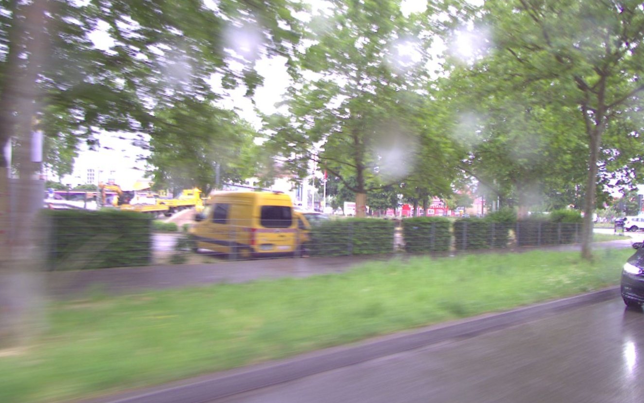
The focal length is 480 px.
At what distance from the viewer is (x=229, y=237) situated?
1787cm

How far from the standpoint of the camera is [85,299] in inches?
316

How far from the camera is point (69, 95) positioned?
12.0 meters

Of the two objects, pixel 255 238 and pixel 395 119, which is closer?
pixel 255 238

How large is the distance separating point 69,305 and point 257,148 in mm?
13239

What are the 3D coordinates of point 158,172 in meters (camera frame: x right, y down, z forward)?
(-6.27, -1.04, 18.38)

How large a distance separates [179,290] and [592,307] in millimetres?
7504

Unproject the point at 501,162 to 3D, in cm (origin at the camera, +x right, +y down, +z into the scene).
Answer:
(1096, -227, 2978)

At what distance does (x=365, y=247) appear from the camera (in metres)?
18.6

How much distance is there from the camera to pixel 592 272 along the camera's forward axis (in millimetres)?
11394

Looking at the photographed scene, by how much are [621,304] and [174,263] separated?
418 inches

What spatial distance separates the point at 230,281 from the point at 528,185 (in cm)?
2686

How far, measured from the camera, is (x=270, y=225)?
54.4ft

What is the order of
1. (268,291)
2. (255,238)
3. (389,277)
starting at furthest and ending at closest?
(255,238), (389,277), (268,291)

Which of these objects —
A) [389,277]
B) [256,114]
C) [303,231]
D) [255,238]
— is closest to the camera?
[389,277]

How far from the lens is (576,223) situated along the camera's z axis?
31.3 metres

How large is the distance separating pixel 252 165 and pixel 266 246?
653 cm

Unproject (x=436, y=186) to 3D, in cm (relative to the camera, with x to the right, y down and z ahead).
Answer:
(603, -77, 2554)

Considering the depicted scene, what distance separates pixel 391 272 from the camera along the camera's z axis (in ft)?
35.6

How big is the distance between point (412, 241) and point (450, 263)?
7000mm

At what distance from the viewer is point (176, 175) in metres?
19.2

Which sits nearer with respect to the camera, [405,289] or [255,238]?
[405,289]

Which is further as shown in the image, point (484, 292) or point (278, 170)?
point (278, 170)
